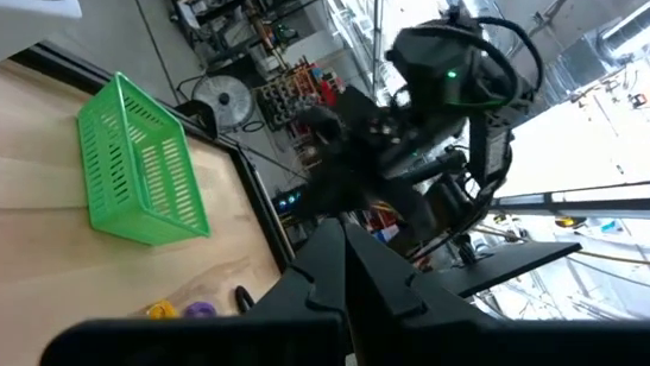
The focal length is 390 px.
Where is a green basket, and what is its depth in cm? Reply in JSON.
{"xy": [126, 168], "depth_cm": 32.6}
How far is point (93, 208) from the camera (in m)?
0.318
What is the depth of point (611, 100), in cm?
237.6
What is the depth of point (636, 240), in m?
2.757
